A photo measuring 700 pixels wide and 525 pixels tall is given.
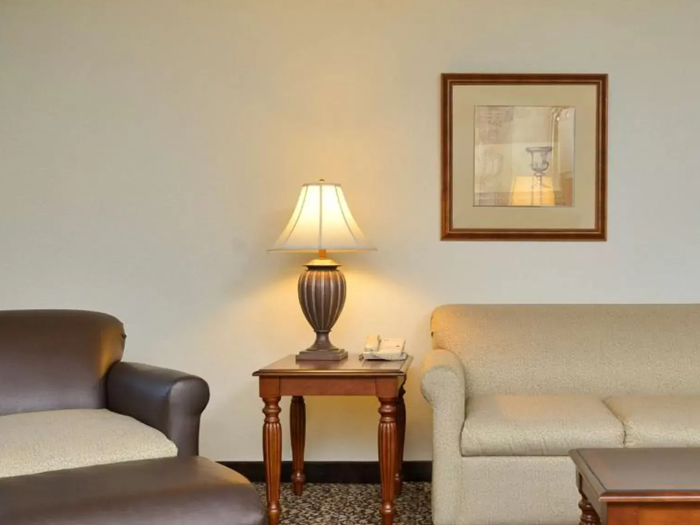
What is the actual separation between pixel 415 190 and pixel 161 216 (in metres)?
1.30

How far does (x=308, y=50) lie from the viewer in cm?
420

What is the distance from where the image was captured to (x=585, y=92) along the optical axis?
4.00 m

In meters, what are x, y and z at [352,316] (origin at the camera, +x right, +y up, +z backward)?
(0.02, -0.28, -4.16)

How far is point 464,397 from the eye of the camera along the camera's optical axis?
3.21m

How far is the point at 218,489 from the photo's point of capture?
2.28 metres

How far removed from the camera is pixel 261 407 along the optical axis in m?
4.24

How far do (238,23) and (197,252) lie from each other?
1.18m

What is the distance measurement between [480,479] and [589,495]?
871 millimetres

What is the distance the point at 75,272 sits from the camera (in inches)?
170

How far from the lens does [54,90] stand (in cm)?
434

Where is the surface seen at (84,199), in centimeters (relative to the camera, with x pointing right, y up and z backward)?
(-132, 32, -431)

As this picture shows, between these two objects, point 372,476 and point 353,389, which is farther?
point 372,476

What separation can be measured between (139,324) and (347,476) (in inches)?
51.5

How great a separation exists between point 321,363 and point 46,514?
1.63 meters

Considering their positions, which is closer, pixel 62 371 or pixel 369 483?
pixel 62 371

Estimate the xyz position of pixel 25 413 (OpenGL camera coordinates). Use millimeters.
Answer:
(-1128, -536, -3022)

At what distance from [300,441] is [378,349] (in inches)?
24.9

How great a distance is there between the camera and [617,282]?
13.1 ft

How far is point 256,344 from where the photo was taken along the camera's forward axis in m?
4.22
